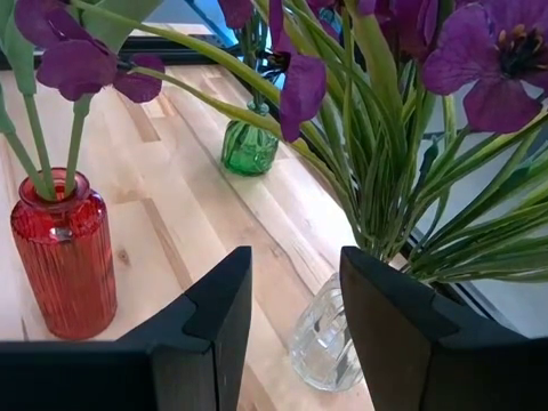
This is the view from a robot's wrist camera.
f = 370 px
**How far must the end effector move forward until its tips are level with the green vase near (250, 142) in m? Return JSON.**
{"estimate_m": 0.339}

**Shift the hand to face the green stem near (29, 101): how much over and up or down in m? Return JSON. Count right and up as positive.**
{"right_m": -0.133, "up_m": 0.038}

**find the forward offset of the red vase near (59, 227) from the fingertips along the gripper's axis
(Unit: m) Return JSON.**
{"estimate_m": 0.098}

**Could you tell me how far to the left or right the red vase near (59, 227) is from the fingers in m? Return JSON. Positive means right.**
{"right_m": -0.132}

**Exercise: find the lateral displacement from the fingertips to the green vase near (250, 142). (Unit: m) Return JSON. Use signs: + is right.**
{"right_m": -0.034}

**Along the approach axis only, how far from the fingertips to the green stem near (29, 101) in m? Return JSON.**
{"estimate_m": 0.096}

